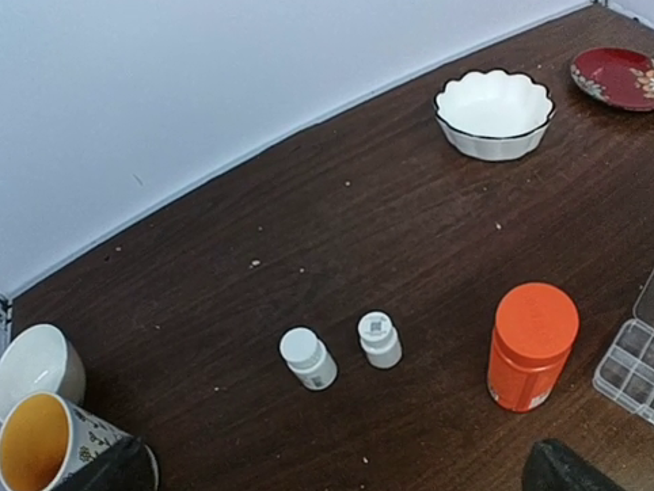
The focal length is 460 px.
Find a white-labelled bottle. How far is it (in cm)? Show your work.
Location: (305, 356)
Edges: (293, 371), (323, 345)
Size in pixels = √((323 − 293)² + (371 − 345)²) = 40 px
Physical size ≈ 3.1 cm
Depth = focal length × physical size ÷ size in pixels = 460 × 3.1 ÷ 40 = 35.6 cm
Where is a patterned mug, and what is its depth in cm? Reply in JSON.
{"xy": [49, 437], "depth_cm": 29.7}
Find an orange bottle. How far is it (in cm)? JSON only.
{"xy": [537, 316], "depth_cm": 25.2}
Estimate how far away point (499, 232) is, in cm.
42.6
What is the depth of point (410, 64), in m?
0.650
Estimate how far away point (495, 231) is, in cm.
42.8
